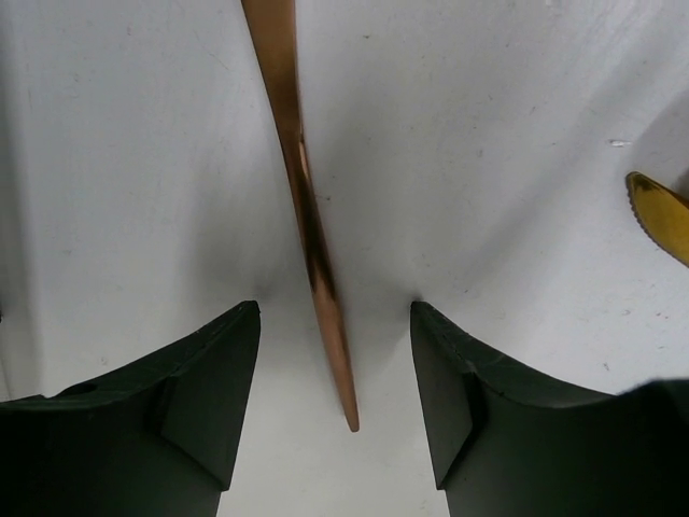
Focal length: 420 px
Q1. depth from camera for the spot at 393,56
Report lengths in meters. A rough figure will do.
A1. 0.10

Q2. depth from camera for the spot at 17,396
Report lengths in meters. A rough figure will do.
A2. 0.21

Q3. depth from camera for the spot at 426,181
Report lengths in meters. A rough figure will do.
A3. 0.12

Q4. depth from camera for the spot at 112,487
Report lengths in meters. A rough figure will do.
A4. 0.06

Q5. depth from camera for the spot at 631,346
Report lengths in meters. A rough figure will do.
A5. 0.15

Q6. depth from camera for the spot at 90,246
Report lengths in meters. A rough figure will do.
A6. 0.14

Q7. Say whether the spot at 668,51 is located less than 0.061 m from the camera that shot this. (yes/no)
A7. No

